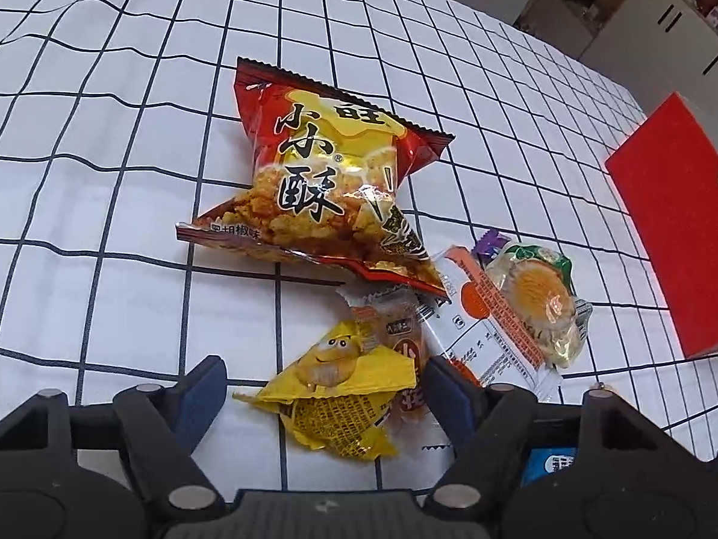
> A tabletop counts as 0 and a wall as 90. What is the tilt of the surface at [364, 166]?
16 degrees
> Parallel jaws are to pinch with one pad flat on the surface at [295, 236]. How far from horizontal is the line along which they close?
18 degrees
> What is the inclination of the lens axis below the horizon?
52 degrees
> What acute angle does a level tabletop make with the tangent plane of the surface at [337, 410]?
50 degrees
